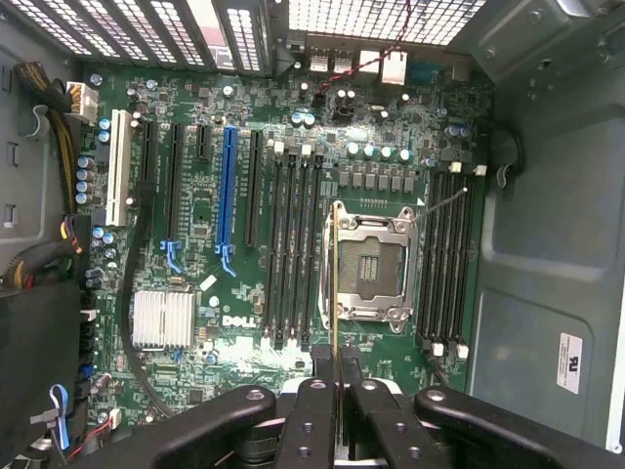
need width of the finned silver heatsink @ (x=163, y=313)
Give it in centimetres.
Around 4.5 centimetres, I'd say.

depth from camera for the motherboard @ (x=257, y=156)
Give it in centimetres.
It's about 29.9 centimetres away.

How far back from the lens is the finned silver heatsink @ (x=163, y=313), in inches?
It's 11.7 inches away.

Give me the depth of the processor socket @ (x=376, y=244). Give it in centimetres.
It's 30.8 centimetres away.

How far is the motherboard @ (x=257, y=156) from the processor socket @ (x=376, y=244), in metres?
Just about 0.117 metres.

